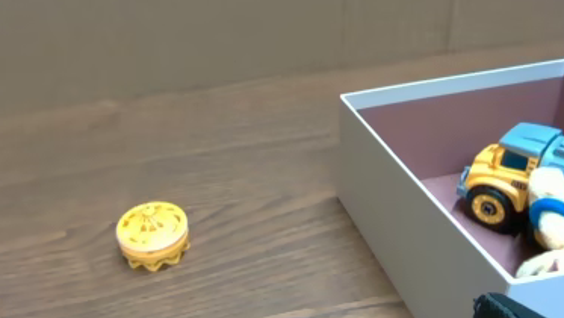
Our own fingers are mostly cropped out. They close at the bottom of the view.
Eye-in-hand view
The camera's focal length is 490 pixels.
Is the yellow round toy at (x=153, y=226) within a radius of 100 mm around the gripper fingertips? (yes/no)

no

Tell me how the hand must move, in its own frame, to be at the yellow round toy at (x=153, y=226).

57 mm to the left, then 138 mm down, then 214 mm forward

